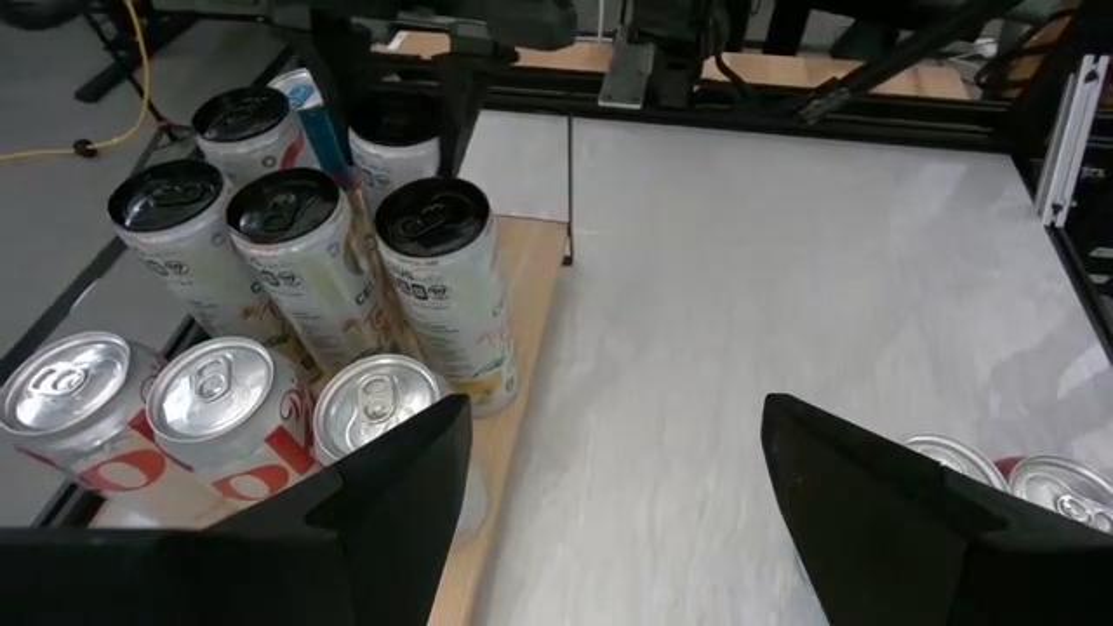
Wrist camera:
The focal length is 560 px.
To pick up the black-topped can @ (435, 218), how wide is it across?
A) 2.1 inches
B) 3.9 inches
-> A
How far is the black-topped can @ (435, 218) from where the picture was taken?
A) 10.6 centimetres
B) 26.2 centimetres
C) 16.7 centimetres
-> B
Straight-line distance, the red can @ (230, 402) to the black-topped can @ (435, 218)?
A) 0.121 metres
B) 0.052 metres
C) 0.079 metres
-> A
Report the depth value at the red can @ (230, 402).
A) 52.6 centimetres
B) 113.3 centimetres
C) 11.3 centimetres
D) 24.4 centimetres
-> D
